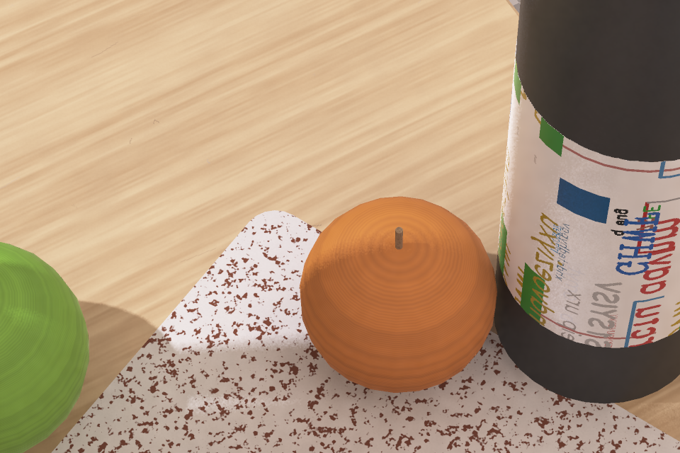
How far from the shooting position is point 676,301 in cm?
68.6

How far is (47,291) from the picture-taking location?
2.279 feet

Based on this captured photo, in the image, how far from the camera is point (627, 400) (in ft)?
2.42

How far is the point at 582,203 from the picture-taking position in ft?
2.09

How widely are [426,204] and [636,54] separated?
156 millimetres

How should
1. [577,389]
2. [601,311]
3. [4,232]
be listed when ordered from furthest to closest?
[4,232]
[577,389]
[601,311]

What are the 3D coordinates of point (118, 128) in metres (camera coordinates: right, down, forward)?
(-0.085, -0.038, 0.804)

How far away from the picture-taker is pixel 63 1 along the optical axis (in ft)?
2.75

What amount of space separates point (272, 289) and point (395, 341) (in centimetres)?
8.3

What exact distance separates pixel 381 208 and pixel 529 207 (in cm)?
6.8

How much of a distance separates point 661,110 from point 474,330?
0.14m

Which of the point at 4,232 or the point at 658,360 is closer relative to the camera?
the point at 658,360

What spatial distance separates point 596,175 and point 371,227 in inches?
4.21

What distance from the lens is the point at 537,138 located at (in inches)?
24.80

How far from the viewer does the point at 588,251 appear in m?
0.66

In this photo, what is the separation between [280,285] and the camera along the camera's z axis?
0.76 metres

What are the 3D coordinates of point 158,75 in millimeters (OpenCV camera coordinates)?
(-71, -59, 817)

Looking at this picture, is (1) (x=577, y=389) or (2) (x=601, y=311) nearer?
(2) (x=601, y=311)

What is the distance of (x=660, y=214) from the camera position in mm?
634

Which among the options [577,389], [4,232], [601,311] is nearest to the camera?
[601,311]

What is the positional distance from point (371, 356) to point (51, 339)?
0.347ft

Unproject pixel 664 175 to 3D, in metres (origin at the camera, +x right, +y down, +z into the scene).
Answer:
(0.095, -0.015, 0.616)
